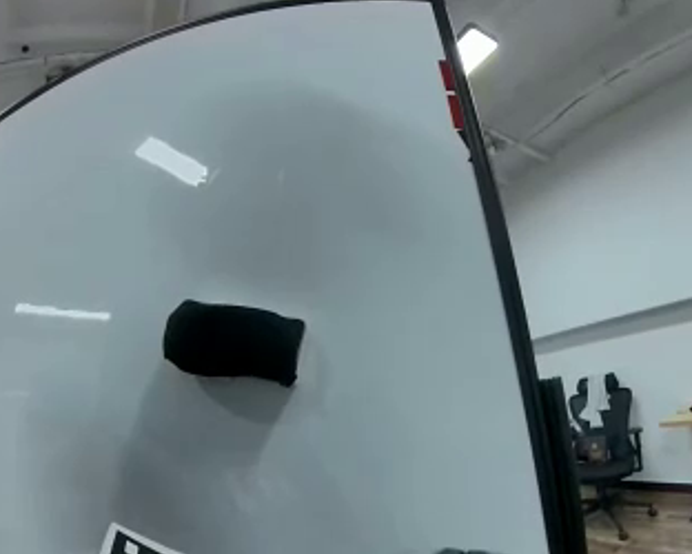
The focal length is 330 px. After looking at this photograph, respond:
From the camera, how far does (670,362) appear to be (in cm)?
158.4

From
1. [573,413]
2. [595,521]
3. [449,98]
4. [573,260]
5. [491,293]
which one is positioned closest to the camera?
[491,293]

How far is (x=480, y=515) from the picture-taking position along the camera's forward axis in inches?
9.09

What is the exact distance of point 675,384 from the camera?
151.4cm

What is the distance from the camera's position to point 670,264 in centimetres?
167.1

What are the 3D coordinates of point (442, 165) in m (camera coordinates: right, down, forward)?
(0.096, -0.123, 0.358)

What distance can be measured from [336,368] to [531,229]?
10.478 ft

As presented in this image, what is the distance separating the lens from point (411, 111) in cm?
38.8

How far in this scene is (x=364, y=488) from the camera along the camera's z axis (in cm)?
25.3

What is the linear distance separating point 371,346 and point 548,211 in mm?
3111

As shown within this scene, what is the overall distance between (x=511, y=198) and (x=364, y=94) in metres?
3.289

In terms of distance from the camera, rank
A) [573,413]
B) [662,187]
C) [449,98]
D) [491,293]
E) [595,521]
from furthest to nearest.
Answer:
[573,413] > [662,187] > [595,521] > [449,98] > [491,293]

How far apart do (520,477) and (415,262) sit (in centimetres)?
23.0

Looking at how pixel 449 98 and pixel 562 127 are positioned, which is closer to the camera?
pixel 449 98

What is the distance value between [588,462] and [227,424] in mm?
2672

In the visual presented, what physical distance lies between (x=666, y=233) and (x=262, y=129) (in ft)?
8.660

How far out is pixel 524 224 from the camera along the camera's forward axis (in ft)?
9.881

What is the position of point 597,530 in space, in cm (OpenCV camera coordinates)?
(160.1, 164.1, 134.4)

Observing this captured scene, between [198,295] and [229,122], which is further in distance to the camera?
[229,122]

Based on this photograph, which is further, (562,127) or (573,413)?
(562,127)

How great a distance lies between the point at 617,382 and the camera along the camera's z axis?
195.1 cm

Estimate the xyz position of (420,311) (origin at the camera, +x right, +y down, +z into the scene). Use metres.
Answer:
(0.066, 0.030, 0.303)

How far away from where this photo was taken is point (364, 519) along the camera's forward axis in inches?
9.56
